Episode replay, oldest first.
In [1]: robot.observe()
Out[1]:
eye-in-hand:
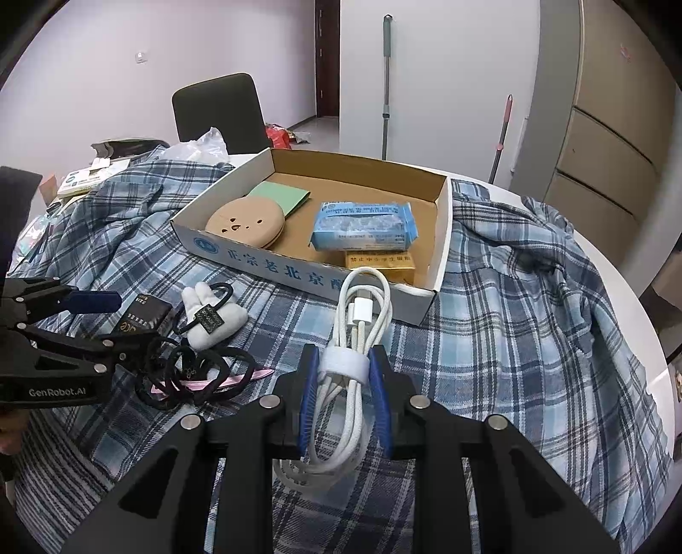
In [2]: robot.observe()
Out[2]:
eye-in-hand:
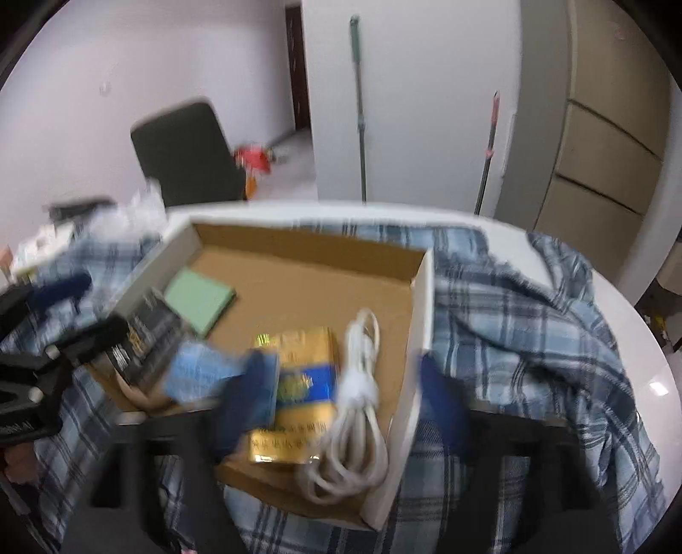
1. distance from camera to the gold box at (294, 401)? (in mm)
Somewhere near 136 mm.
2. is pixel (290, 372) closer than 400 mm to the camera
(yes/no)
Yes
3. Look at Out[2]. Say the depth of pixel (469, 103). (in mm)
That's 820 mm.
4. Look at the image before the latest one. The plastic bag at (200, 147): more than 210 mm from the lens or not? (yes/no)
Yes
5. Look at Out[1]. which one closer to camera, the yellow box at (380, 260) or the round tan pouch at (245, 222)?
Pretty sure it's the yellow box.
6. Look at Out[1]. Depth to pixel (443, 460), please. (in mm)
I'd estimate 51 mm.
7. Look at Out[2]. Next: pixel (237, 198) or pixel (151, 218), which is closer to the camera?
The closer one is pixel (151, 218).
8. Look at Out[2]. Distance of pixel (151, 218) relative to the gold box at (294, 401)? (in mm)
Around 350 mm.
